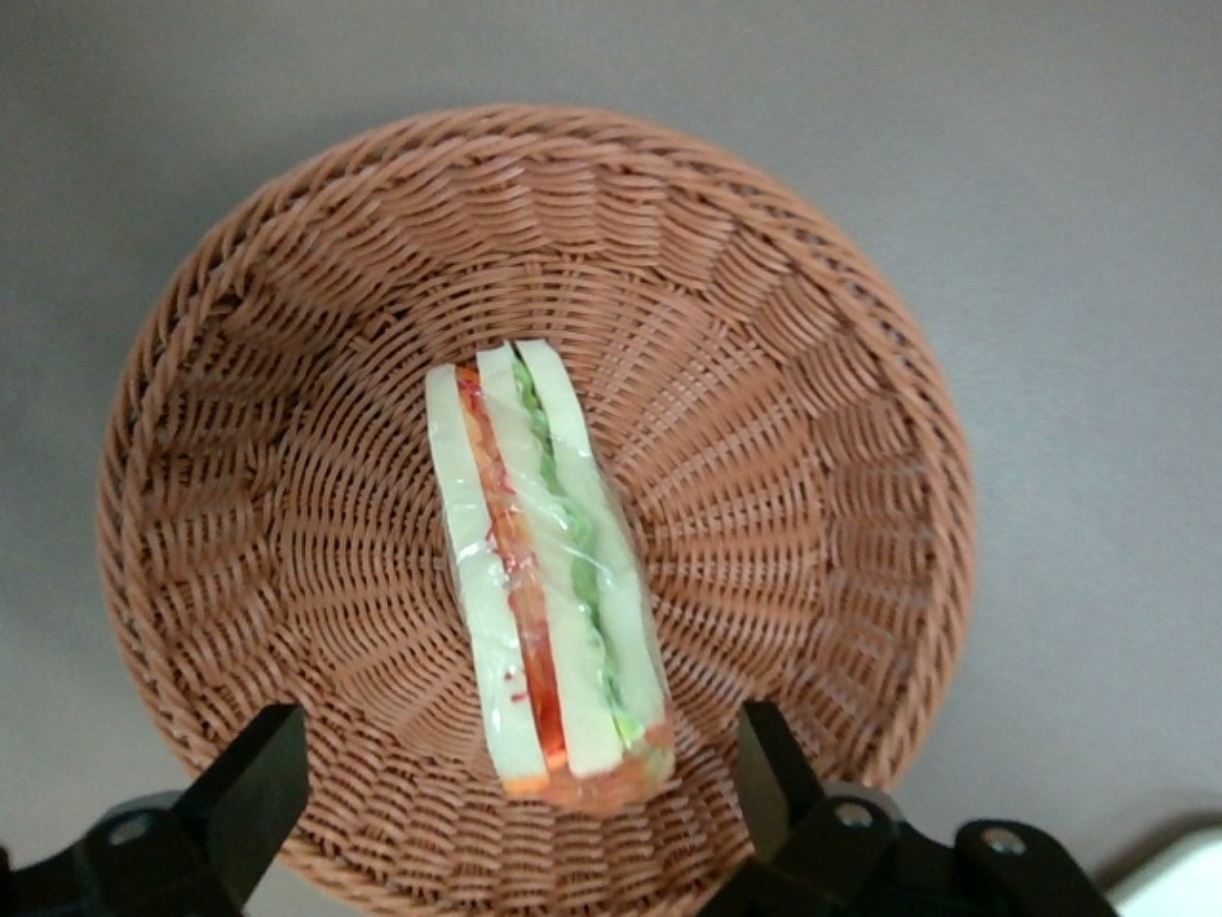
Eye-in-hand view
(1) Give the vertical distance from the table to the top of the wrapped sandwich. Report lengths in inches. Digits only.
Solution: 4.8
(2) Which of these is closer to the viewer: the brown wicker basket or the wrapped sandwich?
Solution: wrapped sandwich
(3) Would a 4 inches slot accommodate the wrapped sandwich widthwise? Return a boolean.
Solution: True
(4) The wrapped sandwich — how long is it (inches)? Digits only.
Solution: 6.0
